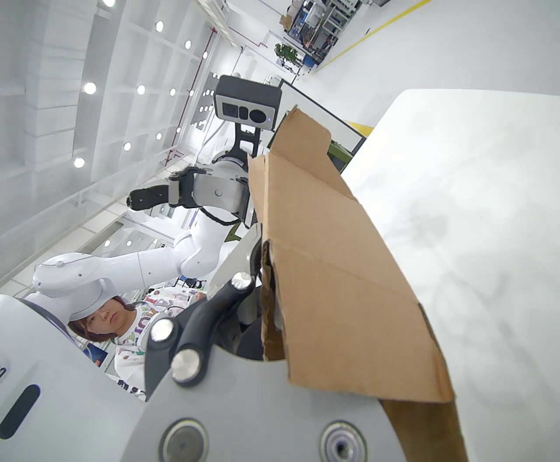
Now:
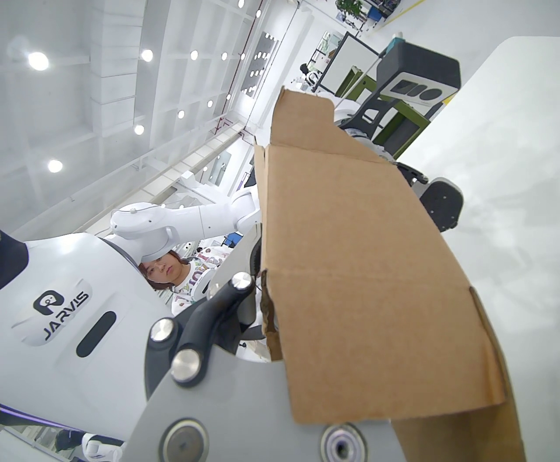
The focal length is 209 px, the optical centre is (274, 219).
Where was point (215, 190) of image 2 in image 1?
[167, 222]
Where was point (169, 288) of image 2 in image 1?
[112, 339]
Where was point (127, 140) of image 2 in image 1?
[65, 174]
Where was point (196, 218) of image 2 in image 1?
[134, 265]
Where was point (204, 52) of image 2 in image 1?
[152, 87]
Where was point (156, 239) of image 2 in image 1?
[88, 294]
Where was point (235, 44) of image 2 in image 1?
[183, 81]
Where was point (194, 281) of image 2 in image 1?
[141, 329]
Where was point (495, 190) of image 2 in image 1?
[404, 223]
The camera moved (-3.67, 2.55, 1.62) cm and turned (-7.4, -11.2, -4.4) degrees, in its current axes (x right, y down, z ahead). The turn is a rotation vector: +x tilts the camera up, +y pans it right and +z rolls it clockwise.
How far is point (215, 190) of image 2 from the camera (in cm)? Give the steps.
In image 1: (167, 222)
Lens distortion: small
With the camera's turn undone = (167, 222) rotated by (7.4, 11.2, 4.4) degrees = (215, 189)
Parallax in y = 189 − 190 = -1 px, too small to triangulate
Estimated depth ≈ 631.1 cm
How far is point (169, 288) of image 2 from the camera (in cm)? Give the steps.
In image 1: (112, 339)
Lens distortion: too large to triangulate
Estimated depth ≈ 93.7 cm
